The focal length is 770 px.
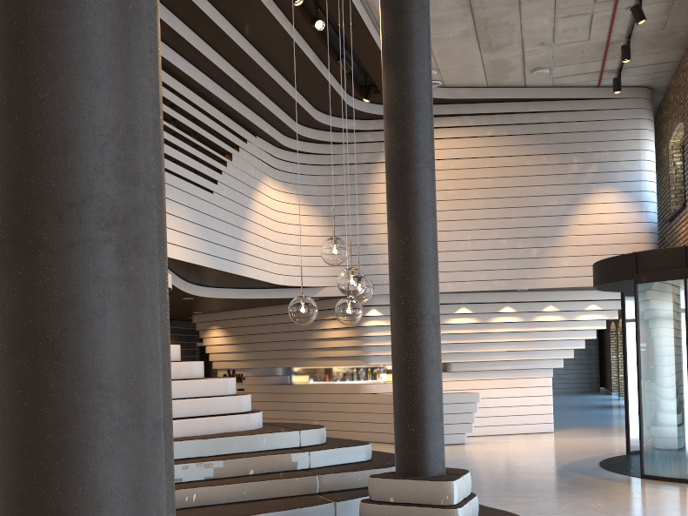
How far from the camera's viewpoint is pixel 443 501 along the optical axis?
525 cm

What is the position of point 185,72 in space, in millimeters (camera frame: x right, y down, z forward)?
(-1986, -2294, 9881)

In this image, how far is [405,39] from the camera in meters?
5.91

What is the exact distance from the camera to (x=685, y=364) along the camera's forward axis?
9035 millimetres

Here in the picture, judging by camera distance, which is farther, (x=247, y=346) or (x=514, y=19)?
(x=247, y=346)

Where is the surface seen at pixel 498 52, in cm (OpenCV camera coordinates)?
(233, -307, 1220)

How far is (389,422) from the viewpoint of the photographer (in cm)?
1386

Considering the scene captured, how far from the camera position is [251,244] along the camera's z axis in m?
12.0

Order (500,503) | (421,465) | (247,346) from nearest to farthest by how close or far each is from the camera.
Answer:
(421,465) → (500,503) → (247,346)

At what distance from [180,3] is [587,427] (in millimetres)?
11537

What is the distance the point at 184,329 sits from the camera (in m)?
17.8

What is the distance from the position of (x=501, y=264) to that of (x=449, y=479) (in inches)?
343

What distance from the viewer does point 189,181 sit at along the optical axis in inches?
399

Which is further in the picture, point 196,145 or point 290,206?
point 290,206

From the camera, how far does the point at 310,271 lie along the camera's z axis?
44.7 ft

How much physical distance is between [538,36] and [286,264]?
5.26 meters

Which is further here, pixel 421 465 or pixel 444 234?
pixel 444 234

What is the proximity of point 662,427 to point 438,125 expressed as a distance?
6752 mm

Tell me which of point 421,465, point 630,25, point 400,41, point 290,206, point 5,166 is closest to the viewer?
point 5,166

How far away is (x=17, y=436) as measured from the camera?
136 cm

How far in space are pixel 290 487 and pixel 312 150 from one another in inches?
322

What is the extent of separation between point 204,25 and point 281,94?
257 centimetres

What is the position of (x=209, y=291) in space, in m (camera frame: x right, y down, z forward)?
(-2.28, 0.56, 12.94)
